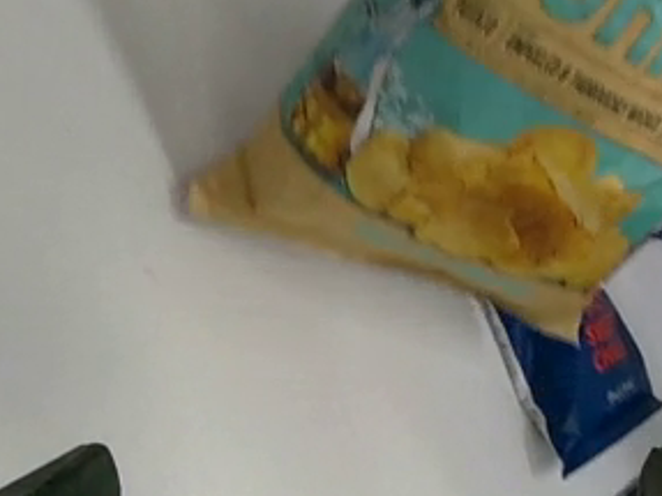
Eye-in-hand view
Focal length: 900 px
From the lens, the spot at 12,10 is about 370 mm away.
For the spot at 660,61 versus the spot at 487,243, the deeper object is the spot at 487,243.
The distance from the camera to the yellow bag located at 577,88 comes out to 323 mm.
